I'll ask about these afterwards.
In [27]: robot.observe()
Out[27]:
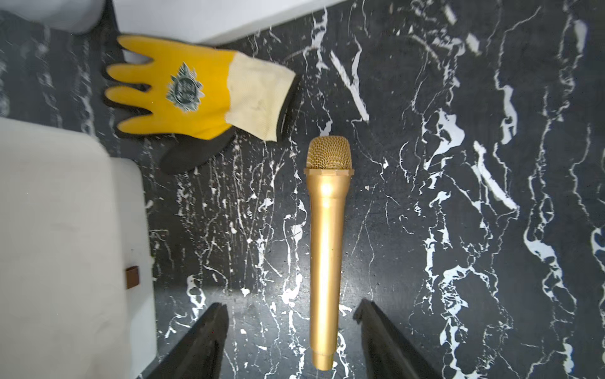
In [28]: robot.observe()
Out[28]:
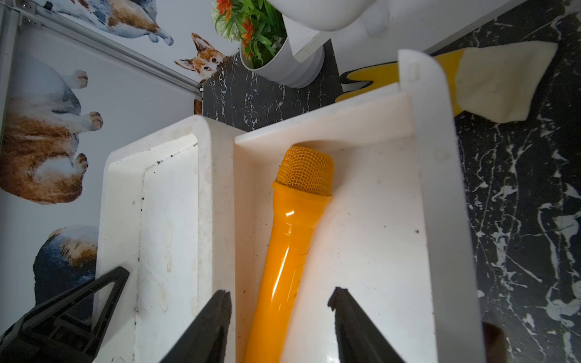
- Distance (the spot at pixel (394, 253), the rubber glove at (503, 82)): 23cm
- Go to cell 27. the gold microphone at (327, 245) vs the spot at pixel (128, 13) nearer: the gold microphone at (327, 245)
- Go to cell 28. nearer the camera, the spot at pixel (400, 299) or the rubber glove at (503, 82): the spot at pixel (400, 299)
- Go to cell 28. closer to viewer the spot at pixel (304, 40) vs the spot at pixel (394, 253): the spot at pixel (394, 253)
